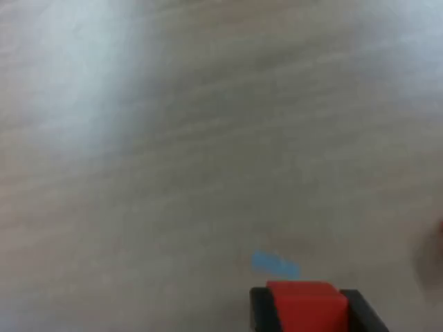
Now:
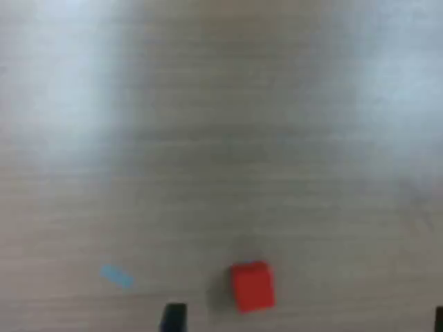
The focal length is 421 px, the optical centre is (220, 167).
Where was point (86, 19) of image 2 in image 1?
out of view
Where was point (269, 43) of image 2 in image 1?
out of view
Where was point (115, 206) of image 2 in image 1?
[246, 176]
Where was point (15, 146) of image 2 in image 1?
[88, 118]
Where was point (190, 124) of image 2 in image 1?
[332, 30]
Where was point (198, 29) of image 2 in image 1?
out of view
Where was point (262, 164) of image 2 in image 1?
out of view
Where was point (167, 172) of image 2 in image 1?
[312, 111]
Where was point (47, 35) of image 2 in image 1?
out of view
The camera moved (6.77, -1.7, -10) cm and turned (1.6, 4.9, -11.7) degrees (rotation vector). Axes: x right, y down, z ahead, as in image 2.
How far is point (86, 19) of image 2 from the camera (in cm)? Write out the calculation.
Same point in image 1: out of view, so can't triangulate
Estimated depth ~ 29.8 cm
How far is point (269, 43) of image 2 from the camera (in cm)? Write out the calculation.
Same point in image 1: out of view, so can't triangulate
Estimated depth ~ 31.1 cm
